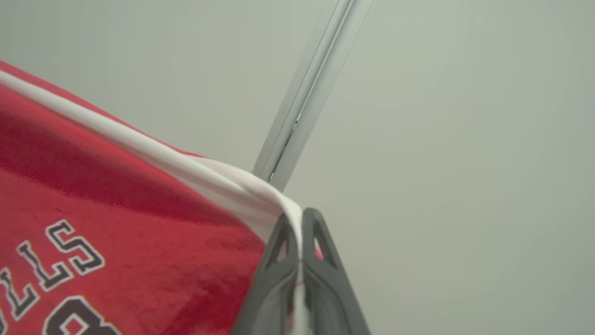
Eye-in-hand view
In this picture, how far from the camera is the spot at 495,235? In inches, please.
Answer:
That's 21.4in.
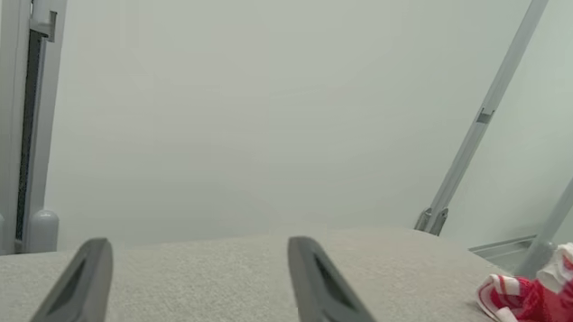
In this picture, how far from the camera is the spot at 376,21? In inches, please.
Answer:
That's 32.7in.
